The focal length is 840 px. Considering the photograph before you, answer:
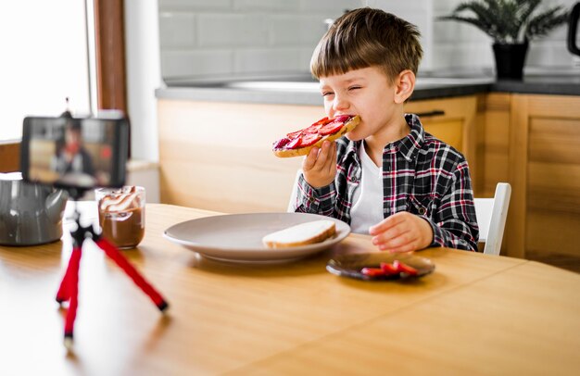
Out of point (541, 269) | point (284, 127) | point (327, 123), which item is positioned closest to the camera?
point (541, 269)

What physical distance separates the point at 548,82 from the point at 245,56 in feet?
3.60

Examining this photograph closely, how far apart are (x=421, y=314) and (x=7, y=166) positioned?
195cm

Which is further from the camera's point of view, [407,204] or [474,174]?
[474,174]

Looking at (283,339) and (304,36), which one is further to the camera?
(304,36)

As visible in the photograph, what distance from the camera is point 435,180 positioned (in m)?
1.67

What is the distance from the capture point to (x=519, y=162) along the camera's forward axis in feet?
9.70

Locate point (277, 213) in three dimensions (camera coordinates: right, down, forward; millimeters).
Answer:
(-22, 46, 1505)

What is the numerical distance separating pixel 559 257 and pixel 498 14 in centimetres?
103

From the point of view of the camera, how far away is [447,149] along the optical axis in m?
1.69

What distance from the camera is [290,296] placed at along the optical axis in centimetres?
109

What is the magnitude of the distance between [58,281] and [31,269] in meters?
0.08

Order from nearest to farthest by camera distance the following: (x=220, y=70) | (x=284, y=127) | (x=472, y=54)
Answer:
1. (x=284, y=127)
2. (x=220, y=70)
3. (x=472, y=54)

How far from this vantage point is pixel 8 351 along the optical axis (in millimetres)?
921

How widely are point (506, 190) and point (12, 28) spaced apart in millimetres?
1742

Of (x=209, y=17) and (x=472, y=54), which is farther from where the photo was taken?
(x=472, y=54)

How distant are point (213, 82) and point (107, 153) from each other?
2157 millimetres

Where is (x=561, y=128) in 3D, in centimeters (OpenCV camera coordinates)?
(91, -20, 283)

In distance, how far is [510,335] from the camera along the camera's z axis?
0.94m

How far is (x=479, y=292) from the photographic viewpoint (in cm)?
110

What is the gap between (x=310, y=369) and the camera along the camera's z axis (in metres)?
0.84

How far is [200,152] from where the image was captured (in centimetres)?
285

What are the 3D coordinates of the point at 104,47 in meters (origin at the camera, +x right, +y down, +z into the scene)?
(-0.64, -0.49, 2.92)
